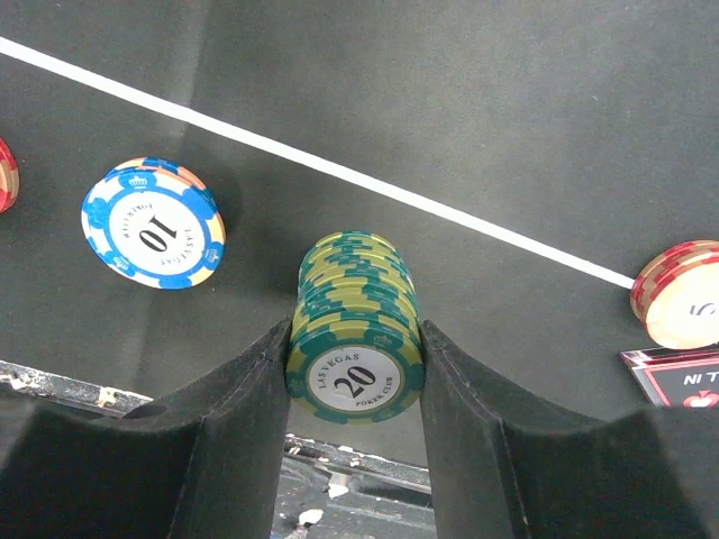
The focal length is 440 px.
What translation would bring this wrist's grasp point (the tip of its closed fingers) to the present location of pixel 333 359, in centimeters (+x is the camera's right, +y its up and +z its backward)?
(-0.6, -0.3, 3.0)

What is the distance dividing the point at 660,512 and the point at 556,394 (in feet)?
0.596

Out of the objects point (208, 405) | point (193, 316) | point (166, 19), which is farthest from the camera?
point (193, 316)

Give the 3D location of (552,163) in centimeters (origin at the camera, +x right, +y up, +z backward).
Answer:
(6.3, 3.6, -14.3)

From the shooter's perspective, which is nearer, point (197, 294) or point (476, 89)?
point (476, 89)

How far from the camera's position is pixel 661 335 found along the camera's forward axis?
16.4 centimetres

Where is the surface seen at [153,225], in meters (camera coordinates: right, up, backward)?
(-0.062, 0.015, -0.132)

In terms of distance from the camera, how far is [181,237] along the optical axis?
13.4 cm

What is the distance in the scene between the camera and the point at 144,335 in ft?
0.590

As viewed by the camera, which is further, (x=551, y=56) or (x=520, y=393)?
(x=551, y=56)

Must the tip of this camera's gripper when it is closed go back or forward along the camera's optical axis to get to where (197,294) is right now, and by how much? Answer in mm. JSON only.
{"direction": "forward", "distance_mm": 20}

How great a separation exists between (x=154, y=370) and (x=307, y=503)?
125 millimetres

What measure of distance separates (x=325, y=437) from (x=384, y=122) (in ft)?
0.496

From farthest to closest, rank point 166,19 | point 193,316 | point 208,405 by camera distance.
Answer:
point 193,316 → point 166,19 → point 208,405

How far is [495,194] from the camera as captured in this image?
5.85 inches

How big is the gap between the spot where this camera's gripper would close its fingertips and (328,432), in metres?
0.088

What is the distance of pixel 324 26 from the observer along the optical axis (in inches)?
4.79

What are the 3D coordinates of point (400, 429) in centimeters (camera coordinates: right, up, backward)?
(1.9, -7.5, -21.2)

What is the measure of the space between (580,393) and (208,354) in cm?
16.7

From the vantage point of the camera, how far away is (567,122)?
136mm

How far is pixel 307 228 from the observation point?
155 mm

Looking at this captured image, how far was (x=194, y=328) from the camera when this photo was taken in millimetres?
178

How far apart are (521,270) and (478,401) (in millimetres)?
95

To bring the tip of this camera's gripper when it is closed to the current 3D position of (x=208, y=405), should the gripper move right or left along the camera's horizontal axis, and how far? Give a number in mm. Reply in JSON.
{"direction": "left", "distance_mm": 26}

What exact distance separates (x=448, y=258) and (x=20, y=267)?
159mm

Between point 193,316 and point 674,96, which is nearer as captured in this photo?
point 674,96

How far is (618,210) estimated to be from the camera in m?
0.152
